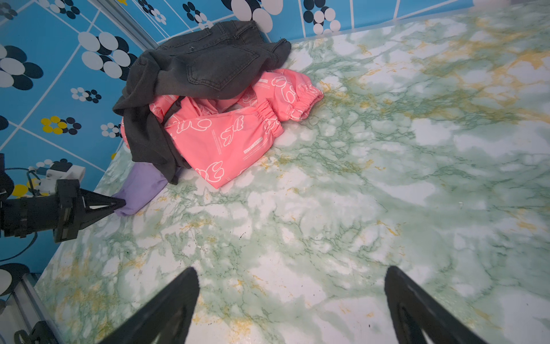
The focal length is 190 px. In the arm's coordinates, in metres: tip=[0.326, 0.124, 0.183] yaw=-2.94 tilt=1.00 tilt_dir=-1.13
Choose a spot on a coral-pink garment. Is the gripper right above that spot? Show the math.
Coral-pink garment: pixel (222, 141)
Going straight down, the gripper lands at: (335, 276)
Error right in the picture ≈ -0.181 m
Error up in the picture ≈ 0.216 m
Picture right, in the arm's axes = (cos(yaw), sin(yaw)) = (cos(-2.94), sin(-2.94)) = (-0.980, -0.200)
Picture up, in the arm's axes = (-sin(yaw), cos(yaw)) = (0.200, -0.980)
Move = error right * picture right + error up * picture up = -0.181 * (-0.980, -0.200) + 0.216 * (0.200, -0.980) = (0.221, -0.175) m
New position = tip + move = (0.326, 0.124) + (0.221, -0.175) = (0.547, -0.051) m
Distance to move = sqrt(0.221^2 + (-0.175)^2) = 0.282 m
Lined up (within 0.02 m)? 0.282 >= 0.02, so no
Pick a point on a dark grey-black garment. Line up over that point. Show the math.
Dark grey-black garment: pixel (207, 63)
Going straight down, the gripper lands at: (335, 276)
Error right in the picture ≈ -0.197 m
Error up in the picture ≈ 0.356 m
Picture right, in the arm's axes = (cos(yaw), sin(yaw)) = (cos(-2.94), sin(-2.94)) = (-0.980, -0.200)
Picture up, in the arm's axes = (-sin(yaw), cos(yaw)) = (0.200, -0.980)
Move = error right * picture right + error up * picture up = -0.197 * (-0.980, -0.200) + 0.356 * (0.200, -0.980) = (0.264, -0.309) m
New position = tip + move = (0.326, 0.124) + (0.264, -0.309) = (0.590, -0.185) m
Distance to move = sqrt(0.264^2 + (-0.309)^2) = 0.406 m
Lined up to begin with (within 0.02 m)? 0.406 >= 0.02, so no
